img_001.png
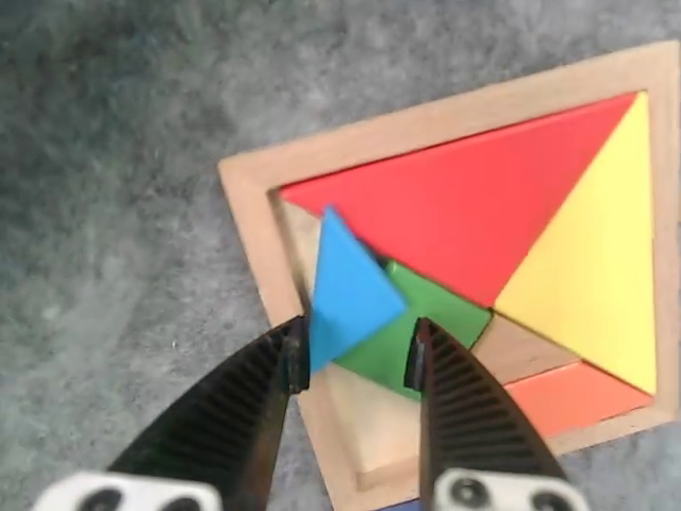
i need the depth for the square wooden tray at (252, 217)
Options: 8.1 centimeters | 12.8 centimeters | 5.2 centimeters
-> 12.8 centimeters
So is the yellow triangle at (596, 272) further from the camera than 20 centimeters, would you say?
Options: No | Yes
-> No
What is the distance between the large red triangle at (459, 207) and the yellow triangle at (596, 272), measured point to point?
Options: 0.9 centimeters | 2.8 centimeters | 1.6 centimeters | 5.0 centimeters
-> 5.0 centimeters
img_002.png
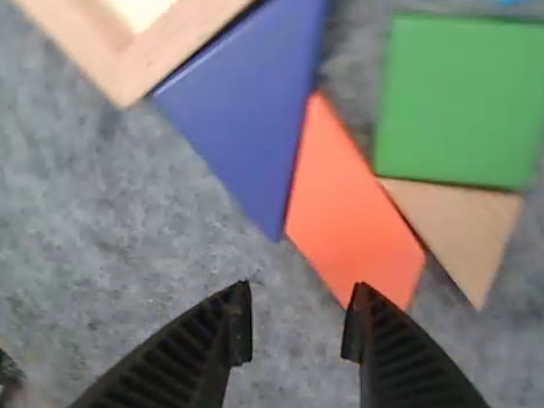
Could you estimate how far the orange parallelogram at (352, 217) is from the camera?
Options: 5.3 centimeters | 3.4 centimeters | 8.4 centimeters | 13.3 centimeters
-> 13.3 centimeters
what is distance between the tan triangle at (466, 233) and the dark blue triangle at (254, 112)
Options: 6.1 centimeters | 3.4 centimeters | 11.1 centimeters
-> 6.1 centimeters
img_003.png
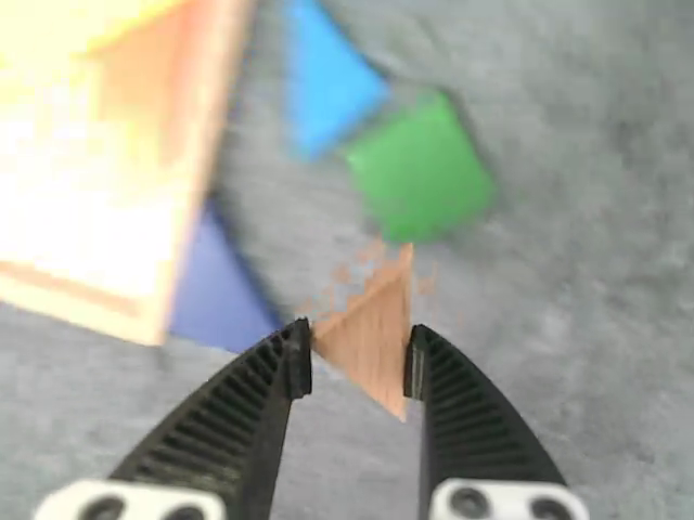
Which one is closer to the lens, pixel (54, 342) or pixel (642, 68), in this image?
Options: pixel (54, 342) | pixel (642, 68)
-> pixel (642, 68)
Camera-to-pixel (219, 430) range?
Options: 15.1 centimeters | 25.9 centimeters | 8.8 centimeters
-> 8.8 centimeters
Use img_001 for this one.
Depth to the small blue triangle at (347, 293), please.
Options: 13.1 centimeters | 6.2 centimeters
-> 13.1 centimeters
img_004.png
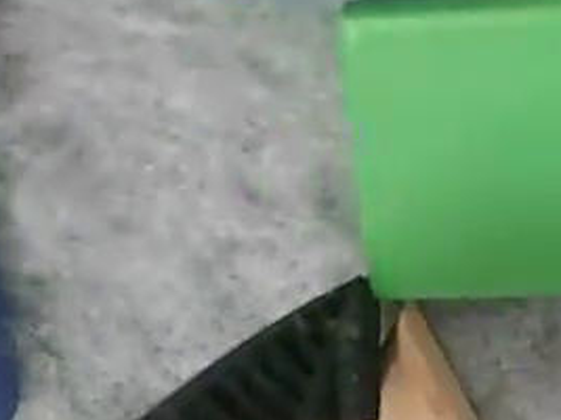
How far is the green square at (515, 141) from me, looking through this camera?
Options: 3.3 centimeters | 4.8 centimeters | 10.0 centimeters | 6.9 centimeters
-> 10.0 centimeters
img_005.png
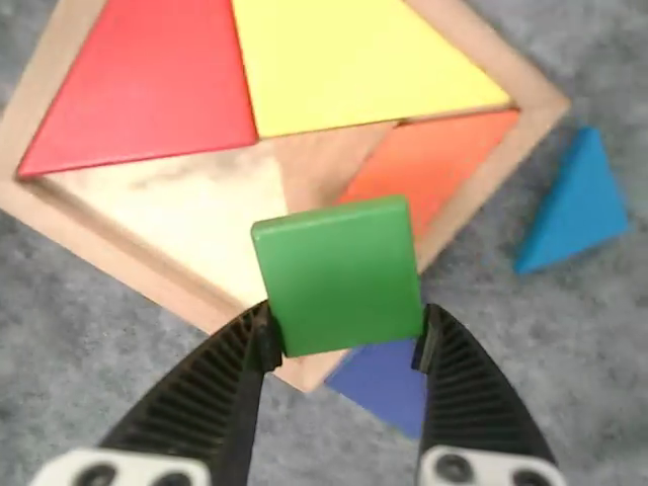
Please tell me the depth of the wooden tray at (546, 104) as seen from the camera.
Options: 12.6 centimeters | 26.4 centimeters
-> 12.6 centimeters
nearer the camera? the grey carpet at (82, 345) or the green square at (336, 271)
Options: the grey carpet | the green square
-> the green square
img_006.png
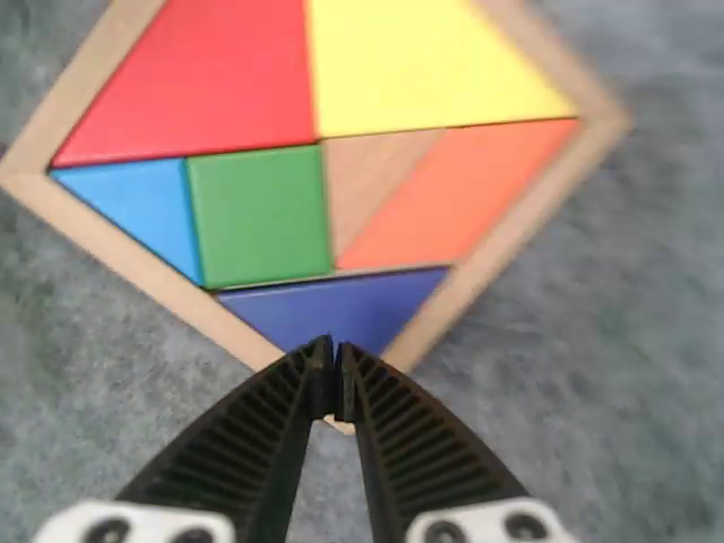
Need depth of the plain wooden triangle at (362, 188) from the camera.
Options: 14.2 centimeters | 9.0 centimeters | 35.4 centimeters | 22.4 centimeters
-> 14.2 centimeters
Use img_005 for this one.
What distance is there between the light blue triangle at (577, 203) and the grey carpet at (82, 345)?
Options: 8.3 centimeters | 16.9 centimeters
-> 16.9 centimeters
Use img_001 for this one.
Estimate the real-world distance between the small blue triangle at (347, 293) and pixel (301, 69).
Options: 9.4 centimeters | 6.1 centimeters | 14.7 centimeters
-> 6.1 centimeters
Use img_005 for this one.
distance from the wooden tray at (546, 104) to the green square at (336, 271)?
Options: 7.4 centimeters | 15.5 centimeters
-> 7.4 centimeters
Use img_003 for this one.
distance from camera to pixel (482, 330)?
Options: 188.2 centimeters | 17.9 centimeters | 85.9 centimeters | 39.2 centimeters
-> 17.9 centimeters
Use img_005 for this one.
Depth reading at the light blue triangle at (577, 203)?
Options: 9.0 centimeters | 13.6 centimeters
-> 13.6 centimeters
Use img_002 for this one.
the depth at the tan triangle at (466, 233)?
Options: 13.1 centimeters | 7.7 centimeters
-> 13.1 centimeters
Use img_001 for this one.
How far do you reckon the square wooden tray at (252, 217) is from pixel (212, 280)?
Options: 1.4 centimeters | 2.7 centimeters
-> 2.7 centimeters
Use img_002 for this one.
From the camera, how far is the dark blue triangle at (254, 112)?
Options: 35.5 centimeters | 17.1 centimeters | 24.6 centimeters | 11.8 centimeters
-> 11.8 centimeters
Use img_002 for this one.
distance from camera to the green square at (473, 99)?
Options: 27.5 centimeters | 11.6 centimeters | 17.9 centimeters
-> 11.6 centimeters
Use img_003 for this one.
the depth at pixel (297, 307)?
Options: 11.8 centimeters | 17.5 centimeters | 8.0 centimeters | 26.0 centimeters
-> 17.5 centimeters
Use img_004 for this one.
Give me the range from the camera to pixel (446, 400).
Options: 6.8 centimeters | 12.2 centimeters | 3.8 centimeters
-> 12.2 centimeters
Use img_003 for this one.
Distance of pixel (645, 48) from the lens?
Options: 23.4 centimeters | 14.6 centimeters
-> 14.6 centimeters
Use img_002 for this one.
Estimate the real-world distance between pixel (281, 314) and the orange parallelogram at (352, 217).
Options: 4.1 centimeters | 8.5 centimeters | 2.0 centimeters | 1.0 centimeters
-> 4.1 centimeters
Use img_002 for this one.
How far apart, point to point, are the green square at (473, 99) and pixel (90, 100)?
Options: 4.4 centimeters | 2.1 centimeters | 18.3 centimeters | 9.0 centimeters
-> 9.0 centimeters
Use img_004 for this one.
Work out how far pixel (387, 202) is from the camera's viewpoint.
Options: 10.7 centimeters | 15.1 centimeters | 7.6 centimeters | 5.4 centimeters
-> 10.7 centimeters
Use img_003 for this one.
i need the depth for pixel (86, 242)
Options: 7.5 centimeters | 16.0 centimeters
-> 16.0 centimeters
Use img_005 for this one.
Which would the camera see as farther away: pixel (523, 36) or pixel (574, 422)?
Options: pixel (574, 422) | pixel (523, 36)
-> pixel (574, 422)
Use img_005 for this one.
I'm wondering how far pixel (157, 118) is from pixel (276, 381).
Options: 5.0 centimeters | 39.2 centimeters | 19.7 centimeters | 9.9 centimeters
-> 9.9 centimeters
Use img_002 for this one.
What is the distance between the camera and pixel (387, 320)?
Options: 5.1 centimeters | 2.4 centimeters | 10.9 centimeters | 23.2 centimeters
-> 10.9 centimeters
